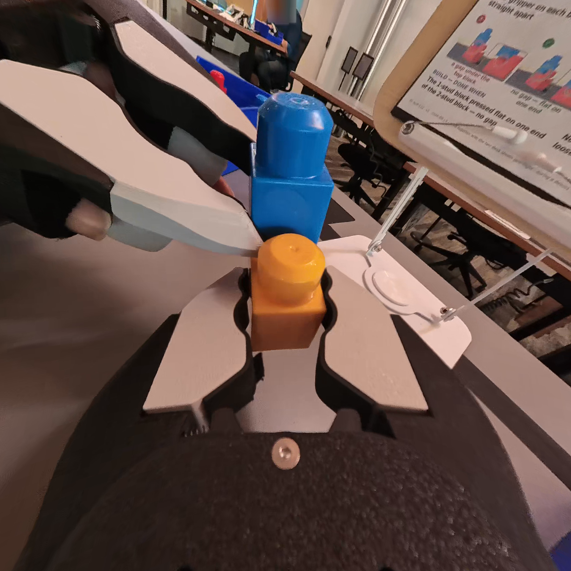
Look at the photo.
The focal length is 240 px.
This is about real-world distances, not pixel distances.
Tell me the distance between point [537, 309] and point [26, 371]. Roughly is fine. Tell me briefly.

Approximately 281 cm.

which of point [508, 208] and point [307, 27] does the camera see from farther away
Tell me briefly.

Point [307, 27] sits farther back.

So how far away from us is point [26, 371] in this picture? Roughly is fine. Tell me briefly.

About 14 cm.

How far does the camera sit from point [86, 362]? Roughly is fine. Tell me briefly.

16 cm from the camera.

Tell me the distance from the viewpoint to point [82, 279]. Roughly is fine. Tell me briefly.

Looks like 19 cm.

So how far away from us is point [154, 287] in this picture? Roughly is fine. Tell me briefly.

21 cm, roughly.

